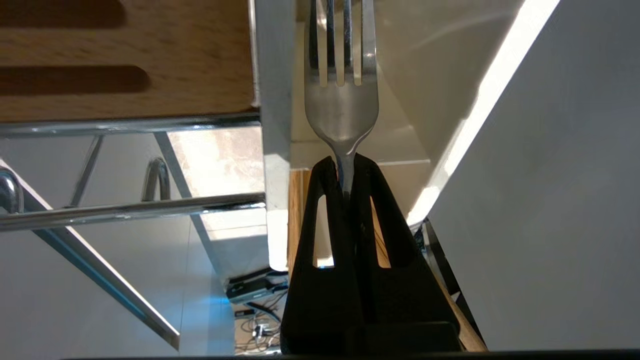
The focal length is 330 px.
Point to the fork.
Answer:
[340,107]

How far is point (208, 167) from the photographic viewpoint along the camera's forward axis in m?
0.89

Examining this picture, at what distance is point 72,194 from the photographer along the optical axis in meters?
0.39

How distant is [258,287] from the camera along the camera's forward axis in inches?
56.31

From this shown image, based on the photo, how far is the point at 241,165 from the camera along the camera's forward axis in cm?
90.4
